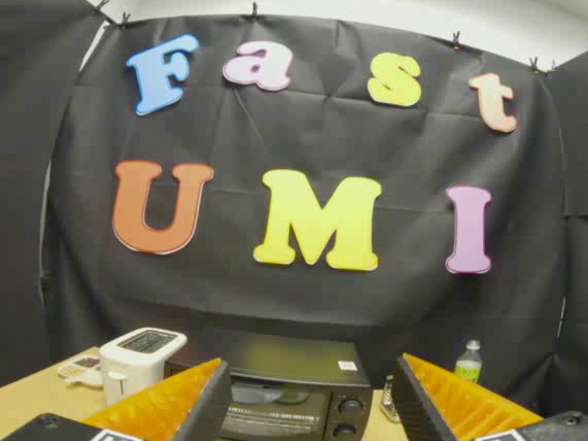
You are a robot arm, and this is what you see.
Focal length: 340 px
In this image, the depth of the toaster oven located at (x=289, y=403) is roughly 42.6 centimeters.
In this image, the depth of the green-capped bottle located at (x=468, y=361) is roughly 56.5 centimeters.
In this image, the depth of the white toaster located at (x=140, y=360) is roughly 47.6 centimeters.
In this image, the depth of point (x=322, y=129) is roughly 96.1 centimeters.
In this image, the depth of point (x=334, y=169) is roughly 94.4 centimeters.
